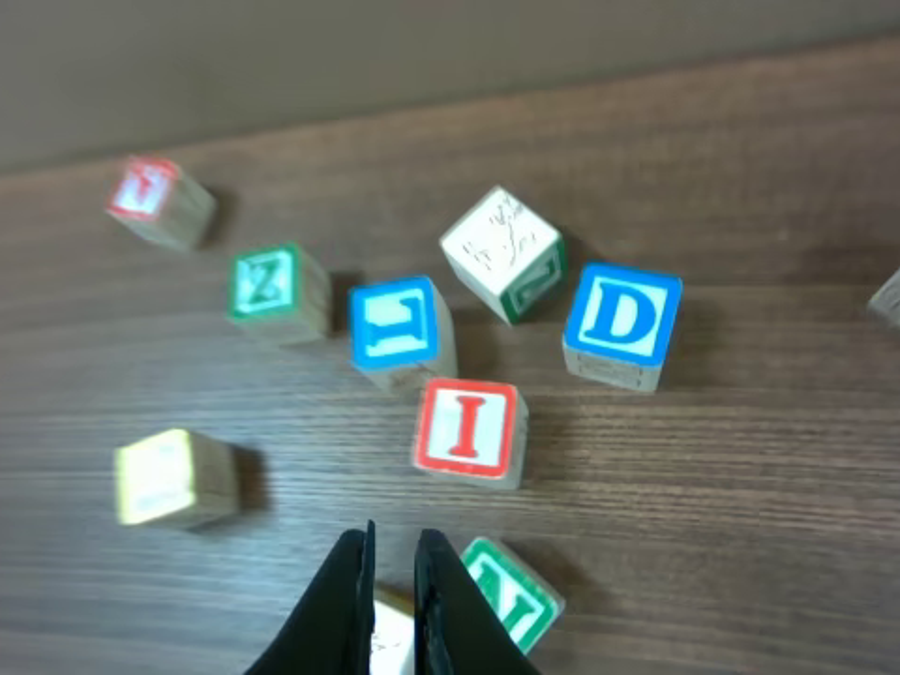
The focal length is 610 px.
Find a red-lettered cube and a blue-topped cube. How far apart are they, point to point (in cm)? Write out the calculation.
Red-lettered cube: at (471, 428), depth ≈ 19.1 cm
Blue-topped cube: at (627, 299), depth ≈ 18.9 cm
Offset across the image ≈ 6.3 cm
Depth offset = 19.1 − 18.9 = 0.2 cm
Straight-line distance = √(offset across the image² + depth offset²) = √(6.3² + 0.2²) = 6.3 cm
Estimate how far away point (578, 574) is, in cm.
19.4
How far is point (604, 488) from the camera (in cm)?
20.0
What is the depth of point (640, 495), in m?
0.196
